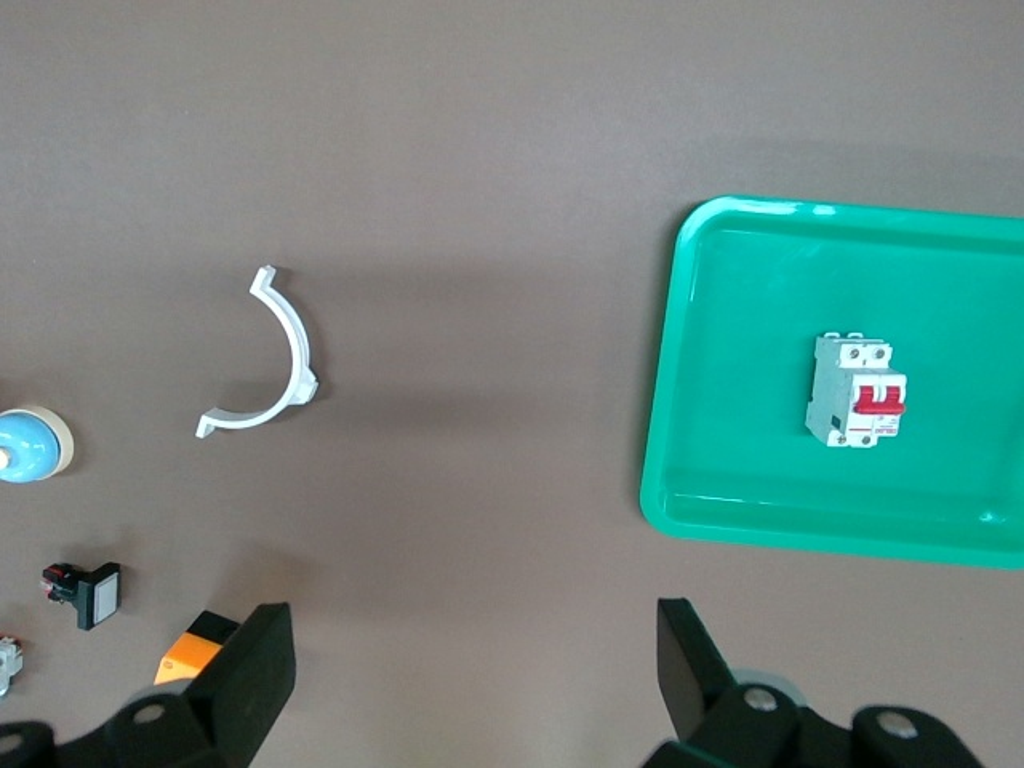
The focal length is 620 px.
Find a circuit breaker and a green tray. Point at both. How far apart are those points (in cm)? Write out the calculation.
Circuit breaker: pixel (858, 396), depth ≈ 41.6 cm
Green tray: pixel (770, 272), depth ≈ 46.2 cm
Gap across the image ≈ 10.0 cm
Depth gap = 46.2 − 41.6 = 4.6 cm
Straight-line distance = √(gap across the image² + depth gap²) = √(10.0² + 4.6²) = 11.0 cm
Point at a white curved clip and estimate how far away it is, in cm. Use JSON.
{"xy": [300, 391], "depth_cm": 48.6}
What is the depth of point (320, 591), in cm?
55.6
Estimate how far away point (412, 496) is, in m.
0.526
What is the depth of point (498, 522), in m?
0.528
